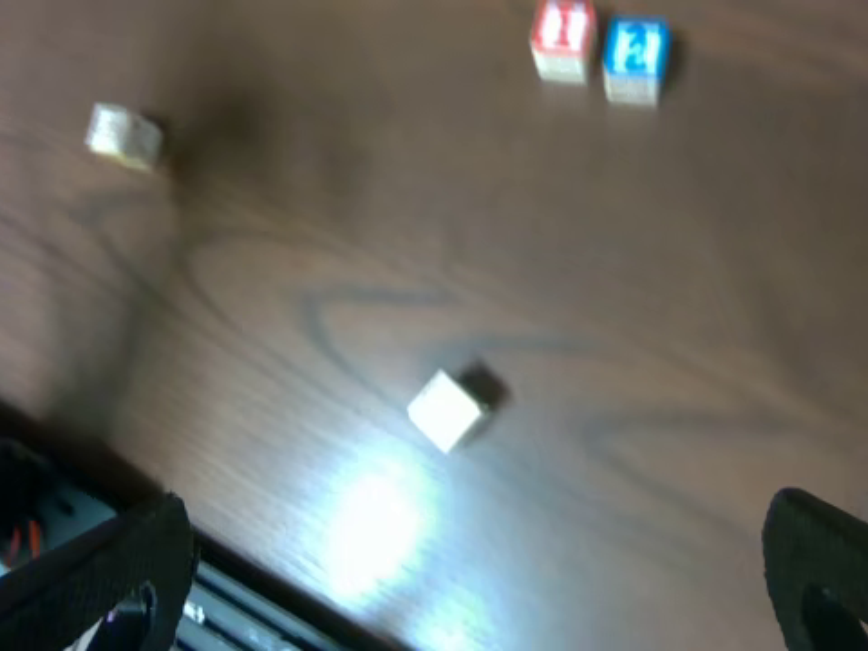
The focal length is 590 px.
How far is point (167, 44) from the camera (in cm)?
44.0
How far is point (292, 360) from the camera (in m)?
0.378
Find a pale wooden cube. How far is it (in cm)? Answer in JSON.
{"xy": [125, 136], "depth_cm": 39.9}
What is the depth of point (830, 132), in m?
0.312
